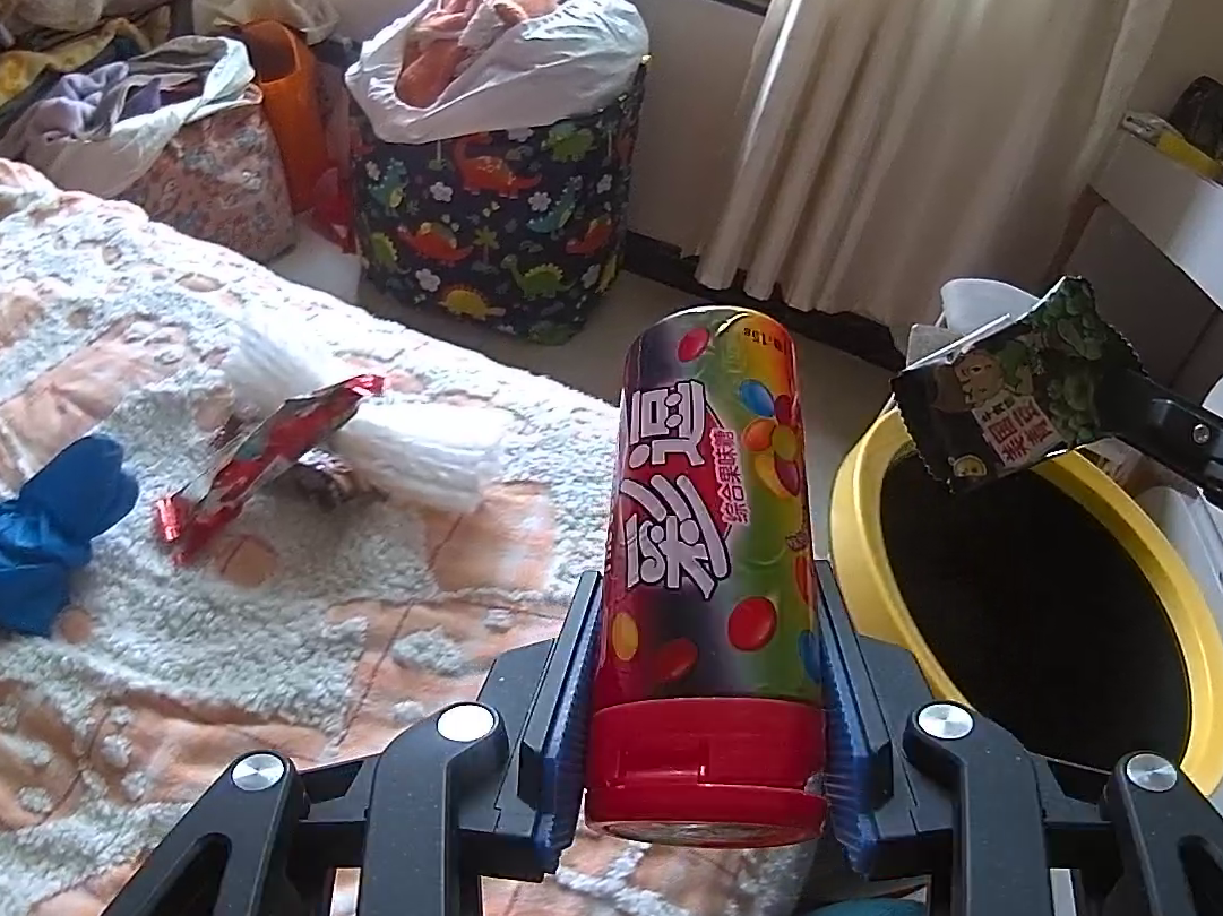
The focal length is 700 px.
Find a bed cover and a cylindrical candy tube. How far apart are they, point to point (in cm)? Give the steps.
Bed cover: at (229, 649), depth ≈ 19.0 cm
Cylindrical candy tube: at (706, 732), depth ≈ 8.5 cm
Offset in the image plane ≈ 16.4 cm
Depth offset = 19.0 - 8.5 = 10.5 cm
Distance = sqrt(offset in the image plane^2 + depth offset^2) = sqrt(16.4^2 + 10.5^2) = 19.5 cm
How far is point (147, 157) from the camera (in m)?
0.818
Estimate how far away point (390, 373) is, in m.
0.320
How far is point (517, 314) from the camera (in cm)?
117.9
